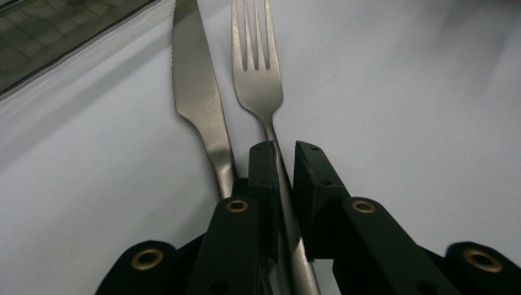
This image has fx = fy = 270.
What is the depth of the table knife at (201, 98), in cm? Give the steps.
Physical span ≈ 2.1 cm
Edge pixels: (174, 105), (218, 95)
Span in the image = √((218 − 174)² + (105 − 95)²) = 45 px
Distance from the camera = focal length × physical span ÷ span in the image = 270 × 2.1 ÷ 45 = 12.6 cm
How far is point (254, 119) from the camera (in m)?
0.126
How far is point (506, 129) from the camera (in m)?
0.135
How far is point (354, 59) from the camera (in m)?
0.150
